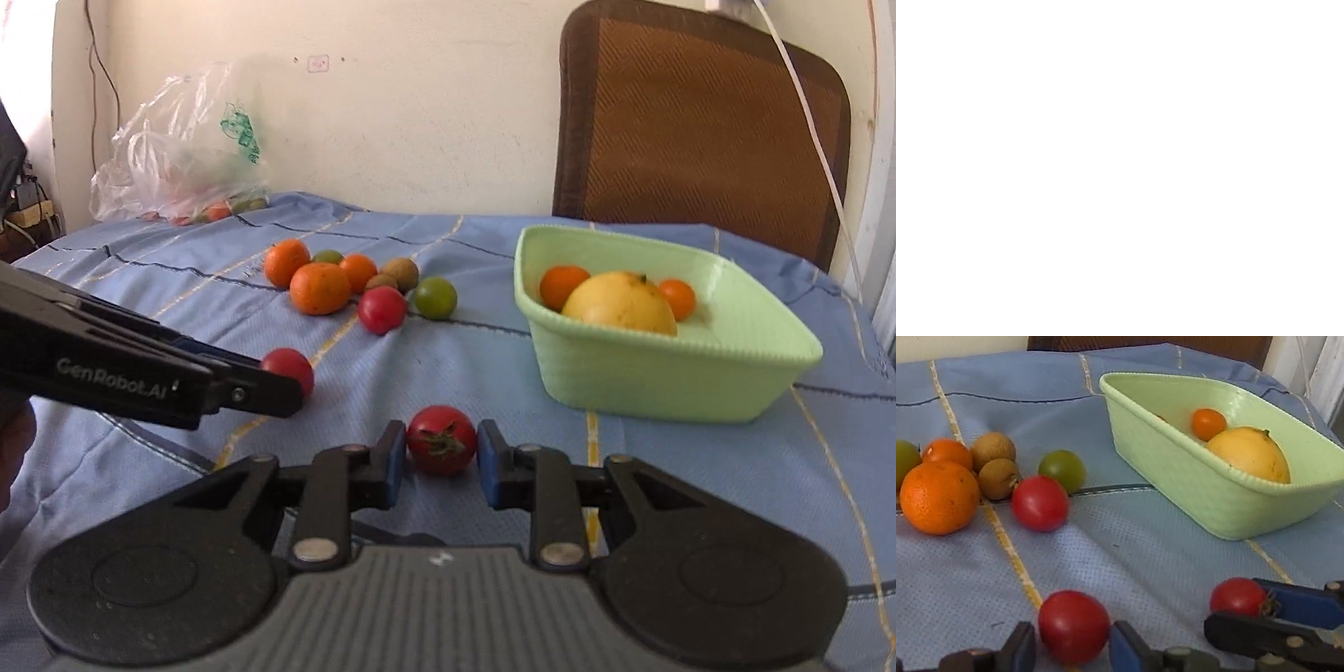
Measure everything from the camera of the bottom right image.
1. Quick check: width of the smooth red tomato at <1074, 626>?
2.6 cm
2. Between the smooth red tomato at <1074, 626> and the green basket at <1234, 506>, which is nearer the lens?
The smooth red tomato
